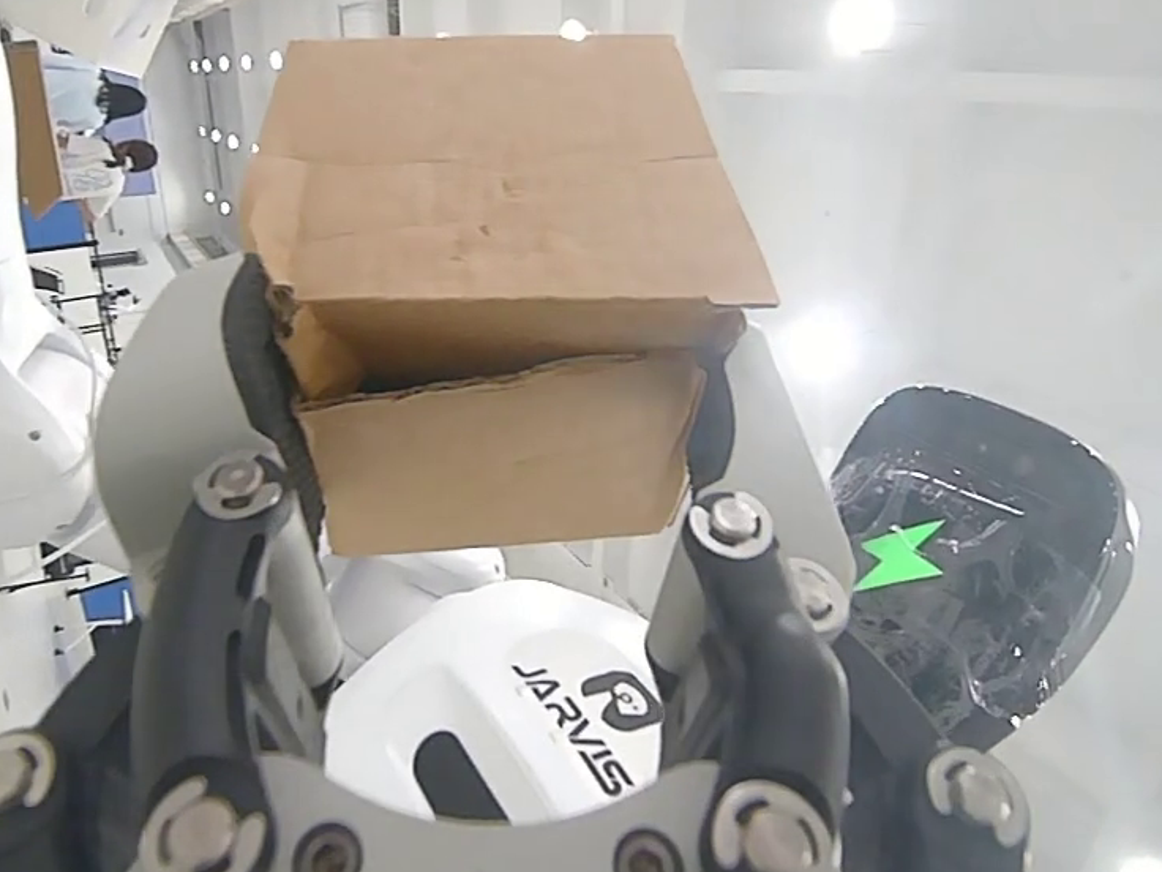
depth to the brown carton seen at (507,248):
4.4 inches.
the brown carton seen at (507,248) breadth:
2.8 inches.
